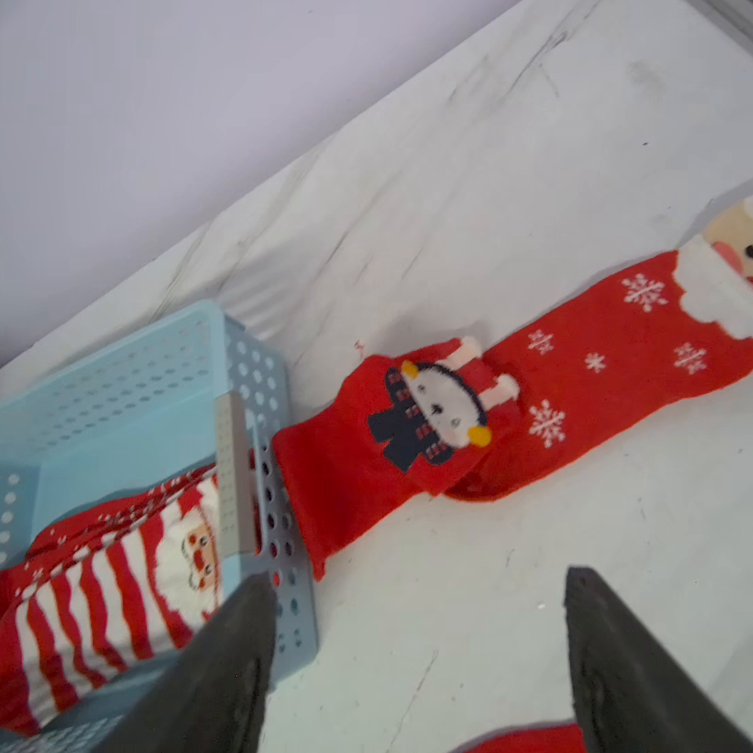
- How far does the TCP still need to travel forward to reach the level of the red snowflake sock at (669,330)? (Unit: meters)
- About 0.172 meters
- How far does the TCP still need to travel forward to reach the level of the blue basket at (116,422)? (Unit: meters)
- About 0.256 meters
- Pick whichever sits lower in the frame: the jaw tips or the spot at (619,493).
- The jaw tips
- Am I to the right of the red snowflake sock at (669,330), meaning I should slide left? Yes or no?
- No
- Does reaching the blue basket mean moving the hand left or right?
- Left
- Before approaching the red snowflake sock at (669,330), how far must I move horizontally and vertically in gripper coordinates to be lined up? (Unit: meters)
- Right: 0.141 meters, then down: 0.028 meters
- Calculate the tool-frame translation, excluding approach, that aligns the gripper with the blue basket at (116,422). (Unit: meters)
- Left: 0.255 meters, then down: 0.152 meters
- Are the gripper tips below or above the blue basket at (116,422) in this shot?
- Below
